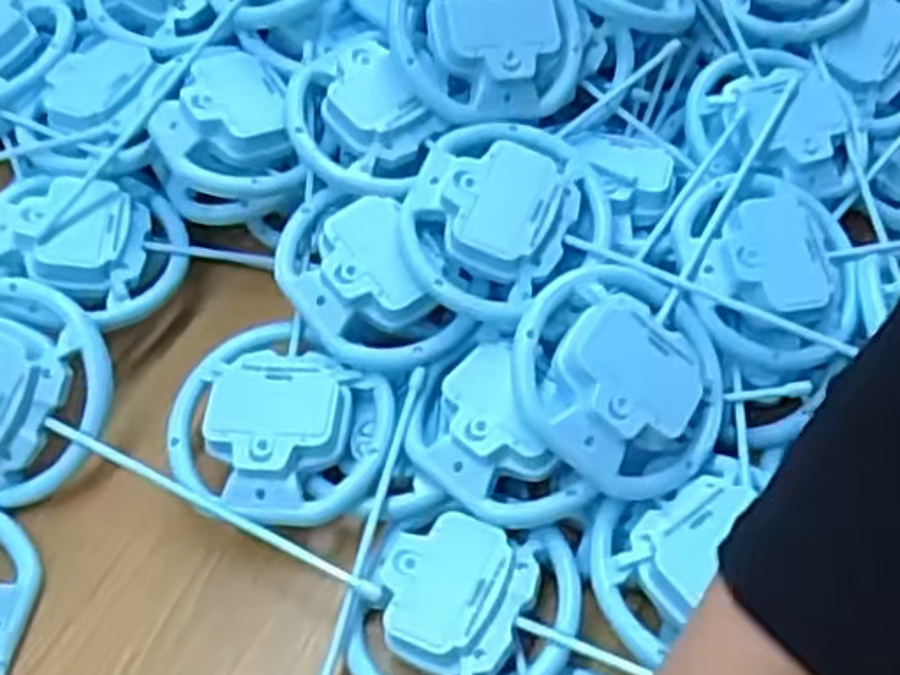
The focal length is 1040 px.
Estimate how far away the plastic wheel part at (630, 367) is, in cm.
46.9
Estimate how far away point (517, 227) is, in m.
0.480
